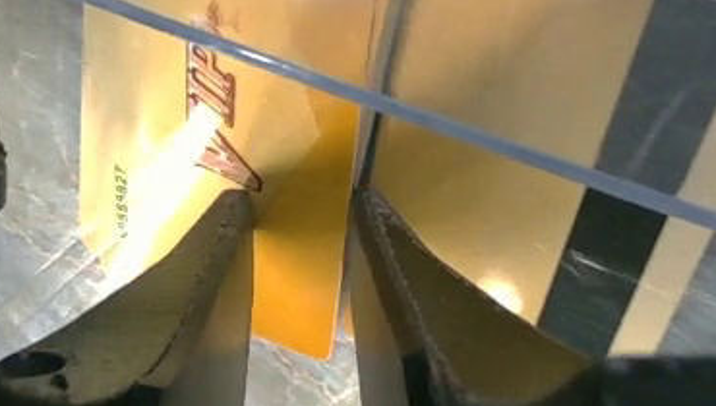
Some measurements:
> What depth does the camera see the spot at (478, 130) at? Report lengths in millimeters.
131 mm.
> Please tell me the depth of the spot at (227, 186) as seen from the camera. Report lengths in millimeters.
150 mm.
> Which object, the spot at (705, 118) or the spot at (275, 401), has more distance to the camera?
The spot at (275, 401).
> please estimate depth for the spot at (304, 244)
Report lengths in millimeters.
150 mm.
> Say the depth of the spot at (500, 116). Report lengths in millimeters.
132 mm.
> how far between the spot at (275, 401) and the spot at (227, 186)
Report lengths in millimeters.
72 mm.
